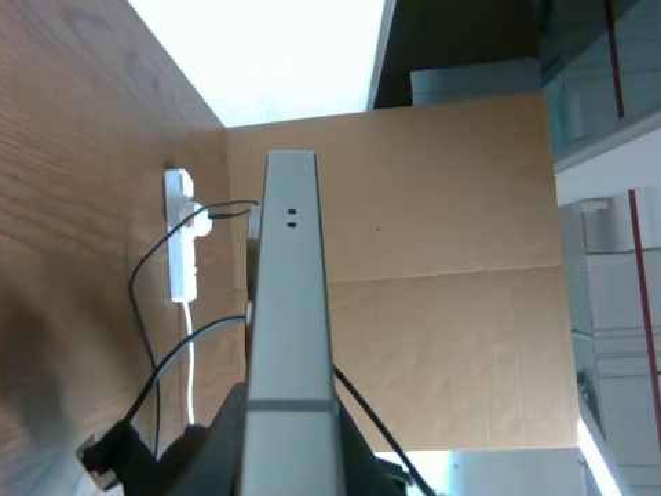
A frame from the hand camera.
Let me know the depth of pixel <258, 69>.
0.856 m
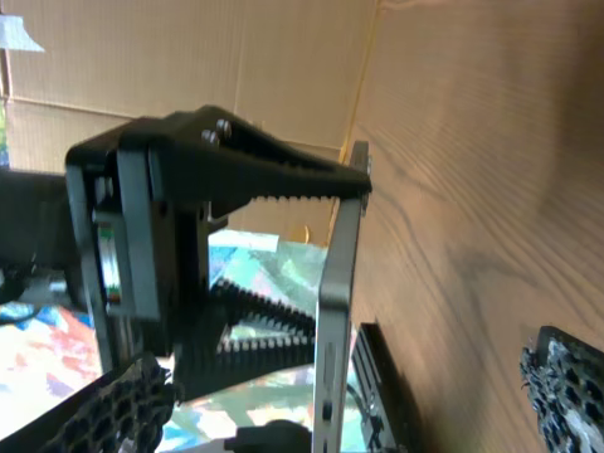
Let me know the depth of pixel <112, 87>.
0.738 m
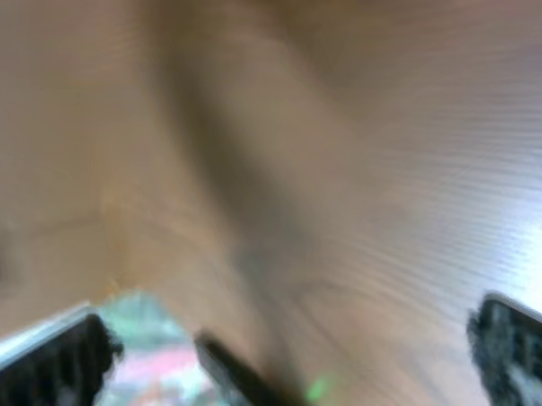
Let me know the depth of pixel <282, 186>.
0.308 m
